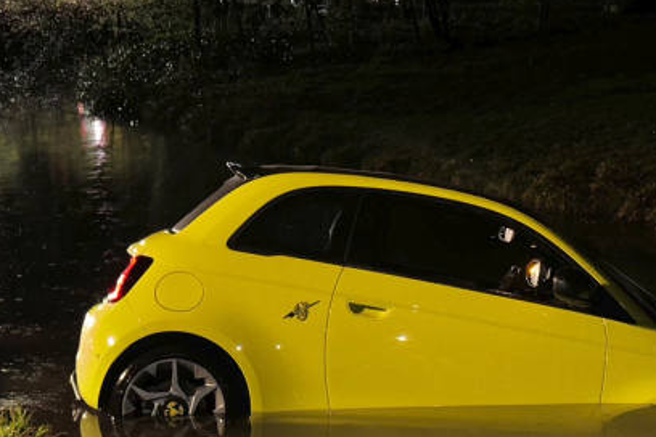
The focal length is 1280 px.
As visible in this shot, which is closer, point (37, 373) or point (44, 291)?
point (37, 373)

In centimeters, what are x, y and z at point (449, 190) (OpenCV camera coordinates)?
(69, -16, 732)

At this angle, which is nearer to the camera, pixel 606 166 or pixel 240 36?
pixel 606 166

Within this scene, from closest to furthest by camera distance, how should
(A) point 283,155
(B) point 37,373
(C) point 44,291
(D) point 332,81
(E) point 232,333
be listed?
(E) point 232,333, (B) point 37,373, (C) point 44,291, (A) point 283,155, (D) point 332,81

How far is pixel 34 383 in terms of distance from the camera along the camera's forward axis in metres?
8.53

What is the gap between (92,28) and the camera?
35773 millimetres

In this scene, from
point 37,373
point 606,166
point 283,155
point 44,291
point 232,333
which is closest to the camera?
point 232,333

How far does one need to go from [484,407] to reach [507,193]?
8.77 m

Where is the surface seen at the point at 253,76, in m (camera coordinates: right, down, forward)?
(-1.66, -3.16, 28.44)

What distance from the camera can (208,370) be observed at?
718 cm

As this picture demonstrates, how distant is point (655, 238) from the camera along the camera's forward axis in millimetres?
13610

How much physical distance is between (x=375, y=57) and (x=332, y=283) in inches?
867

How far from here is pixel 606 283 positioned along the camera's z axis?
23.8 feet

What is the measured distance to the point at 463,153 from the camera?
58.0 feet

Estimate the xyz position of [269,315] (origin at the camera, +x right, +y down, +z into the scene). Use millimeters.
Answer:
(-325, 539, 7077)

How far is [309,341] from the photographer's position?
710 cm

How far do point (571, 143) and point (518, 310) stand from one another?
10.3 meters

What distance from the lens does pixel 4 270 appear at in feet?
40.0

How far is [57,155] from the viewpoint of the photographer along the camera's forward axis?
69.8 feet

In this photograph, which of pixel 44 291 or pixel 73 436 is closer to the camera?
pixel 73 436

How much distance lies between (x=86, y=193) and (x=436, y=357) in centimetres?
1065

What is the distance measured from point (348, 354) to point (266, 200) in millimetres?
993

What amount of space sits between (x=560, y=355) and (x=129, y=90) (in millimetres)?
22456
